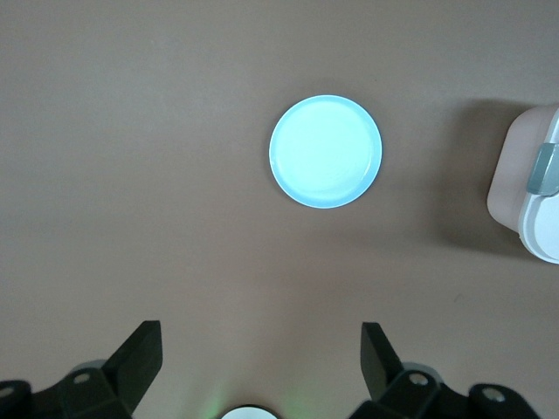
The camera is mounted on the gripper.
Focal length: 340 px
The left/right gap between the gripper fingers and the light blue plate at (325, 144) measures 8 centimeters to the right.
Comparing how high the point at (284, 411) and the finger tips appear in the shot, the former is lower.
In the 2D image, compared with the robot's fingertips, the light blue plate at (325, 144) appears higher.
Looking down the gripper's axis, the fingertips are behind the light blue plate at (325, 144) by 42 centimeters.
